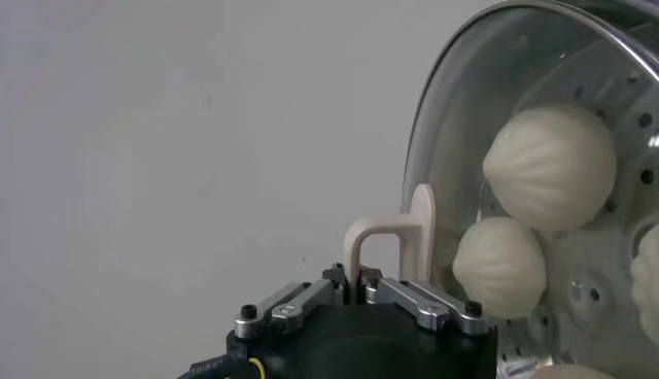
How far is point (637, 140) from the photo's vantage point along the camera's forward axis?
0.556 ft

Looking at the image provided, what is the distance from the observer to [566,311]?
8.50 inches

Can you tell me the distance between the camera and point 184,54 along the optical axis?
470 millimetres

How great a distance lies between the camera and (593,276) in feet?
0.64

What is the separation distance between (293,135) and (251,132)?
0.06m

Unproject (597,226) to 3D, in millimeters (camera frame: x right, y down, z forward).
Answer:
(153, 19, 193)

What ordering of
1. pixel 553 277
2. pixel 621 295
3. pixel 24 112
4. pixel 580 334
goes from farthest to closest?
pixel 24 112 > pixel 553 277 > pixel 580 334 > pixel 621 295

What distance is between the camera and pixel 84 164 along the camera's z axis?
47.1cm

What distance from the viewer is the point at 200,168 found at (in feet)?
1.58

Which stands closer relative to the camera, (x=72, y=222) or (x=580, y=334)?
(x=580, y=334)

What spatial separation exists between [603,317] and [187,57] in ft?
1.72

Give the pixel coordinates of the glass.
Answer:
(514, 61)

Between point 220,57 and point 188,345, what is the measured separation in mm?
420

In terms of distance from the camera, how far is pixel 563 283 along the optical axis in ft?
0.72

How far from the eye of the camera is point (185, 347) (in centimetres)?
49.7

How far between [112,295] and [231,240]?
0.622ft

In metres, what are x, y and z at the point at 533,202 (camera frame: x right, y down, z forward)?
(0.118, 0.006, 0.198)

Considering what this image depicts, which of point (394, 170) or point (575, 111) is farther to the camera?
point (394, 170)
